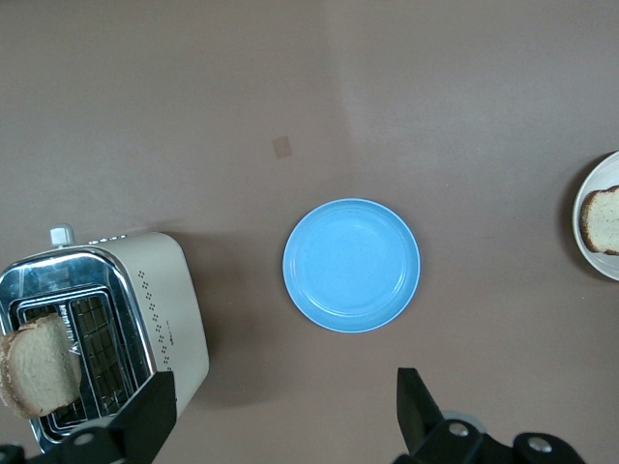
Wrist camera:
Measure how far the toaster located at (170, 309) and pixel (119, 225) are from each other. In centimeters, please. Reply in plain English. -> 18.7 cm
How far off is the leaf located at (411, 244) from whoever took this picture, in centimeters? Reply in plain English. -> I can't answer that: there isn't a leaf in the photo.
What depth does the camera see the blue plate at, in centimeters? Reply in plain English. -> 55.9 cm.
camera to pixel (263, 304) distance pls
In centimeters, please. Reply in plain English. -> About 57.8 cm.
